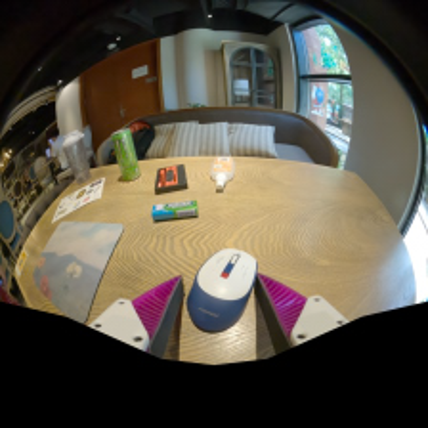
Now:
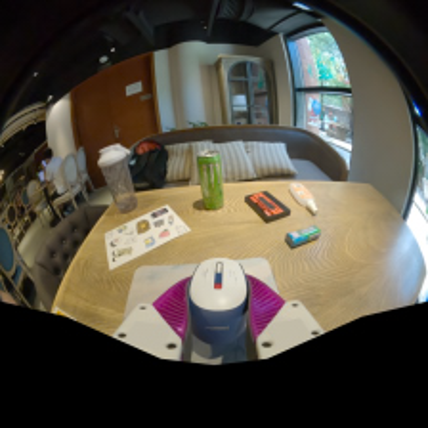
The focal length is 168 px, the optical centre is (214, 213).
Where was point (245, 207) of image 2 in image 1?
[152, 179]
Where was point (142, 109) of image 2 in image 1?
[147, 91]
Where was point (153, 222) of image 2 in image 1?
[87, 191]
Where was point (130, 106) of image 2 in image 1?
[136, 87]
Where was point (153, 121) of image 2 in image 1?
[157, 102]
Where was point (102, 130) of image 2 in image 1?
[108, 110]
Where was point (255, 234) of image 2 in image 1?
[137, 203]
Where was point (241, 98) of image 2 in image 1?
[244, 83]
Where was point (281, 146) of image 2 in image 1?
[268, 129]
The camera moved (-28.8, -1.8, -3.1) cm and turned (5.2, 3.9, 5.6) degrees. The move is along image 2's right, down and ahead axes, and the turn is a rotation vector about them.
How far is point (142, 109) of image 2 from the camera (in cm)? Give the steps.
In image 1: (147, 91)
Lens distortion: too large to triangulate
Depth by eye ≈ 236.7 cm
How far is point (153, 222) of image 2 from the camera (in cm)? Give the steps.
In image 1: (87, 191)
Lens distortion: too large to triangulate
Depth by eye ≈ 43.9 cm
